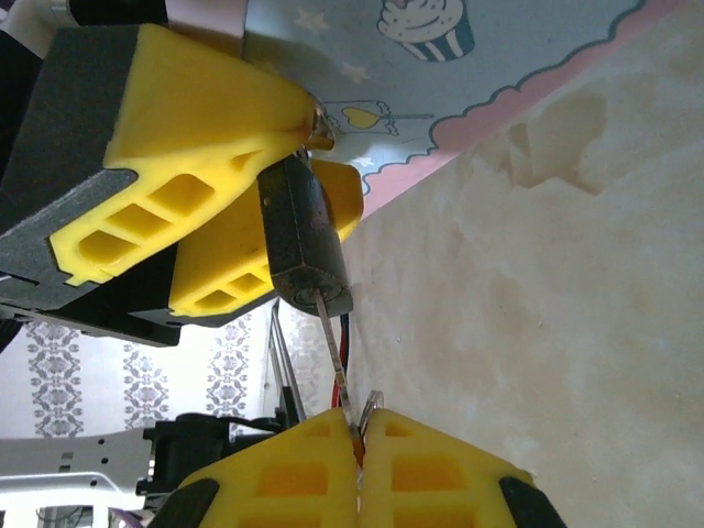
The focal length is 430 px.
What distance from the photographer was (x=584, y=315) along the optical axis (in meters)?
0.112

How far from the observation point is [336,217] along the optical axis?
0.116m

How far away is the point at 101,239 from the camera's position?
0.324 feet

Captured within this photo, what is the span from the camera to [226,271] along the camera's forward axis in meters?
0.119

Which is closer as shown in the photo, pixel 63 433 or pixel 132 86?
pixel 132 86

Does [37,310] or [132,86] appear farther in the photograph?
[37,310]

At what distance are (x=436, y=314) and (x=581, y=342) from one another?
81 millimetres

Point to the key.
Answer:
[332,347]

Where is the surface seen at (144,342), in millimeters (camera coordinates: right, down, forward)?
(-71, 25, 147)

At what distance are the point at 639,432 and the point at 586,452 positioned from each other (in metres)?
0.017

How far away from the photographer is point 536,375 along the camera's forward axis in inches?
5.05

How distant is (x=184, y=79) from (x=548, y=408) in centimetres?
12.4

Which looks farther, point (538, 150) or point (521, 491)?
point (538, 150)

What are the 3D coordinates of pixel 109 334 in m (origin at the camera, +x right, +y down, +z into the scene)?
(-0.077, 0.021, 0.136)

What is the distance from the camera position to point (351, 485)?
6.3 centimetres

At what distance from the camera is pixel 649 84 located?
0.320ft

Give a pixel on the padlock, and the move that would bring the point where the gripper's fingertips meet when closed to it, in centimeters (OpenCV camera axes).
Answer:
(299, 235), offset (-1.1, -4.2, -0.7)

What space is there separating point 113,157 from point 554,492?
0.445 feet

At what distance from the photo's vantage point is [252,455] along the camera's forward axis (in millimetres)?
70
